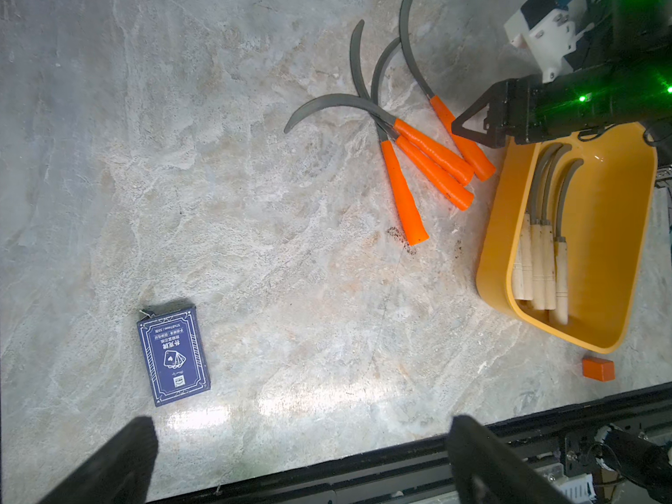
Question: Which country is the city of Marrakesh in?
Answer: Marrakesh is in Morocco.

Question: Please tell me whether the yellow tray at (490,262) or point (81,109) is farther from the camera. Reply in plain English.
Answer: Looks like the yellow tray at (490,262).

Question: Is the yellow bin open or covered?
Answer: Open, with no lid

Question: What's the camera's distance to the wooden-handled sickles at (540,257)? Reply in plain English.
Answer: 51.6 cm, roughly.

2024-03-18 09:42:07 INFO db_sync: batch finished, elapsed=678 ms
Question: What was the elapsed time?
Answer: 678 ms

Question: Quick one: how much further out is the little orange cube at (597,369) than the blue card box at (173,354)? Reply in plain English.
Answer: Roughly 25.3 cm farther from the camera.

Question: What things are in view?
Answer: Sickles, yellow bin, blue card box, small orange block, robot gripper parts

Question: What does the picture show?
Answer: A robot workspace with curved-bladed sickles on a grey marbled surface, a yellow bin holding more of them, a blue card box and a small orange block.

